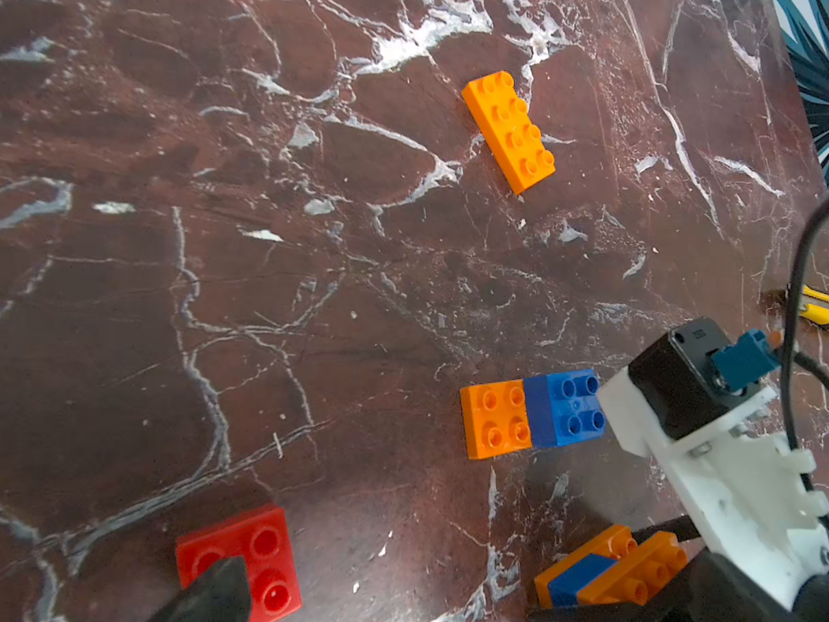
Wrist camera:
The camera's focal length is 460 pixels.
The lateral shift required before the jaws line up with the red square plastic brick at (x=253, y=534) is 6.8cm left.
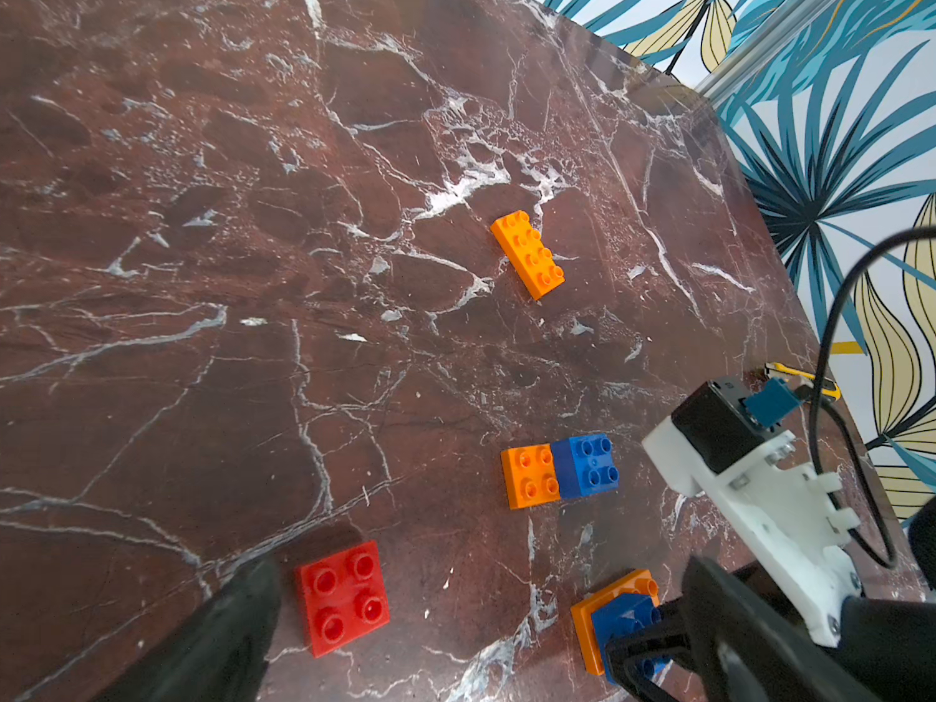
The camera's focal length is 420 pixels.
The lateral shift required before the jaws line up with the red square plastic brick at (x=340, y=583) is 5.7cm left.
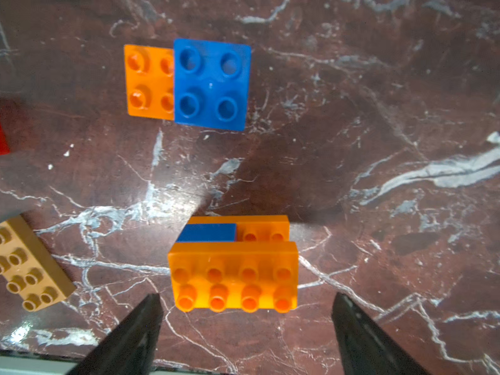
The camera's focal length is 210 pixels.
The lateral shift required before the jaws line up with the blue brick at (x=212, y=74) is 1.5cm left.
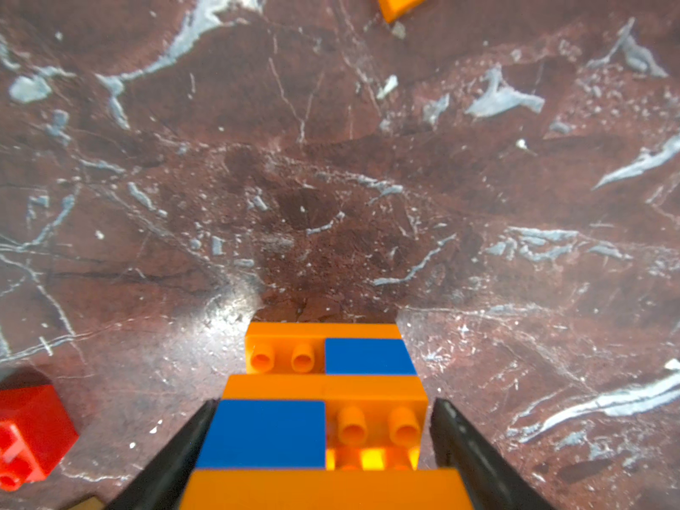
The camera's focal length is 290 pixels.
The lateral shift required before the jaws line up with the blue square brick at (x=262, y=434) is 1.7cm left.
